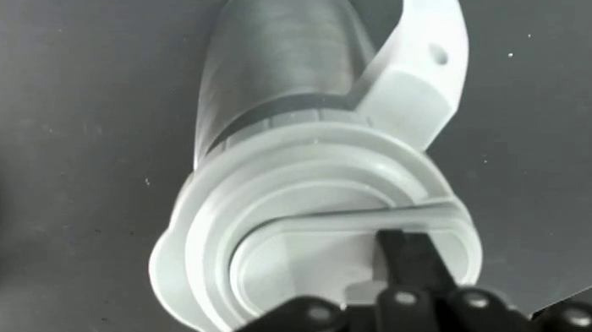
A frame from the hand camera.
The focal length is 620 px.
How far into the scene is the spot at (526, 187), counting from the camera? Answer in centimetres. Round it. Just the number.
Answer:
44
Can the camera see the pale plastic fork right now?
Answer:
no
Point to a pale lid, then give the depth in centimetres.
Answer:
(295, 262), 17 centimetres
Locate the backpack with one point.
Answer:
not in view
